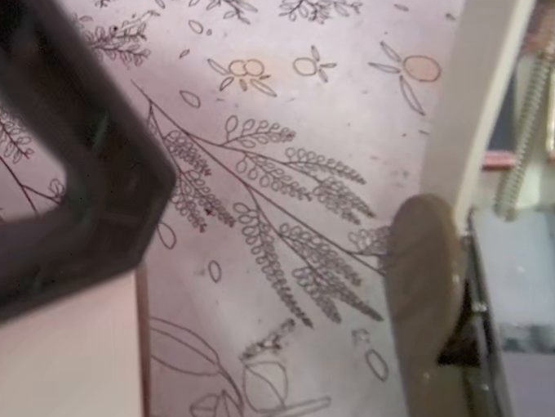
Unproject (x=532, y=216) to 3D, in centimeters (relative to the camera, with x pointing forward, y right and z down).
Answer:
(11.4, 3.9, 0.1)

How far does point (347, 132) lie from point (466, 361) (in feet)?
0.186

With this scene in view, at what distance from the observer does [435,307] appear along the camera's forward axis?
110 mm

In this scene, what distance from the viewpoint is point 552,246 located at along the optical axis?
113 millimetres

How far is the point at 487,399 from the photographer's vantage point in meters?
0.106

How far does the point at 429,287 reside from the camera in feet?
0.369

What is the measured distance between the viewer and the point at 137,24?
0.498ft

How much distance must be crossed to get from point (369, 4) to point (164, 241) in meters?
0.088

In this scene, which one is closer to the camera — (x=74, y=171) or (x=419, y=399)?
(x=74, y=171)

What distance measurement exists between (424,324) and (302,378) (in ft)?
0.077

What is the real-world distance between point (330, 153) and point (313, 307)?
3.7 centimetres

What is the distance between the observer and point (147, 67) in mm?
145

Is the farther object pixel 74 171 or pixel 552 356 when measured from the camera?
pixel 552 356

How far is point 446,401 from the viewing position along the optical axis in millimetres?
110

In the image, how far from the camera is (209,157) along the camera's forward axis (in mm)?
136

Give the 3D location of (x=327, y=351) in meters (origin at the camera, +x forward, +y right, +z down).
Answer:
(0.120, 0.008, 0.027)

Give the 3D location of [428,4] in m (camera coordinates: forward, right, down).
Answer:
(0.170, 0.036, -0.051)

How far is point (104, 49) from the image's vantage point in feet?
0.478

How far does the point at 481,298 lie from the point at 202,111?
7.0 centimetres

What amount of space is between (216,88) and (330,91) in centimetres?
2.8
